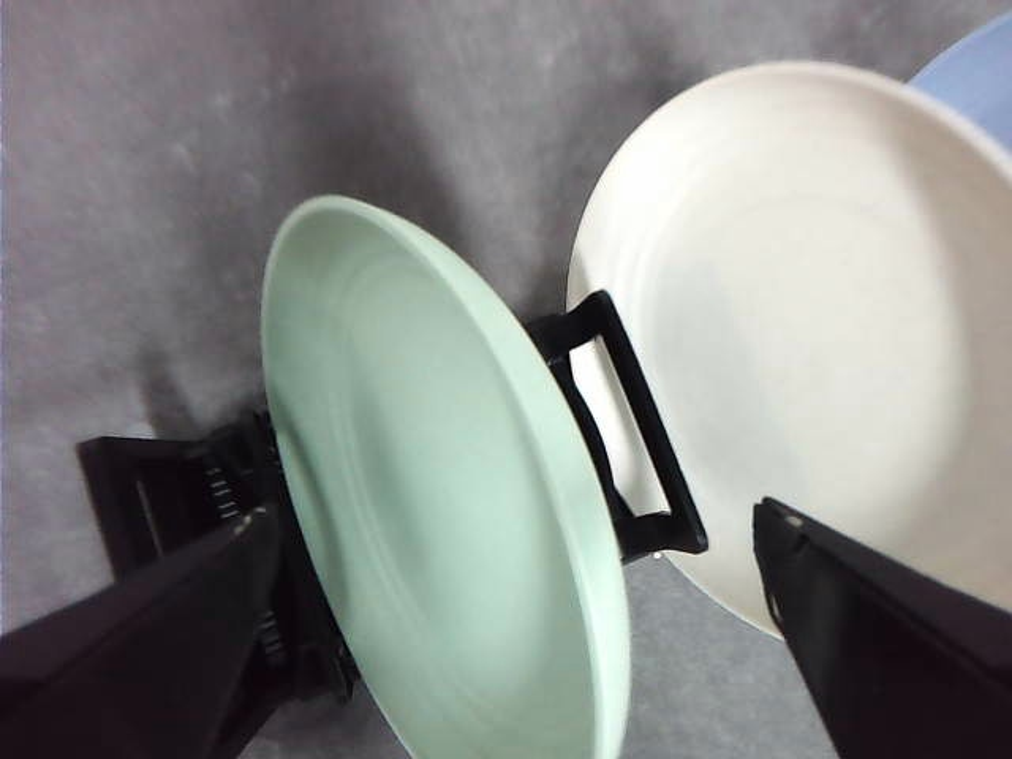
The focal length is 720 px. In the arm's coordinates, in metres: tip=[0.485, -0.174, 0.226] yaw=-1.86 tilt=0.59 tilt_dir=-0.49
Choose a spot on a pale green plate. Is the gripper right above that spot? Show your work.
Pale green plate: at (451, 509)
Going straight down, the gripper lands at: (479, 532)
Error right in the picture ≈ -0.009 m
Error up in the picture ≈ 0.008 m
Picture right, in the arm's axes = (cos(yaw), sin(yaw)) = (cos(-1.86), sin(-1.86)) = (-0.285, -0.958)
Picture up, in the arm's axes = (-sin(yaw), cos(yaw)) = (0.958, -0.285)
Move = error right · picture right + error up · picture up = -0.009 · (-0.285, -0.958) + 0.008 · (0.958, -0.285) = (0.010, 0.006) m
New position = tip + move = (0.485, -0.174) + (0.010, 0.006) = (0.495, -0.168) m
Distance to move = √(0.010² + 0.006²) = 0.012 m
Lined up (within 0.02 m)? 0.012 < 0.02, so yes
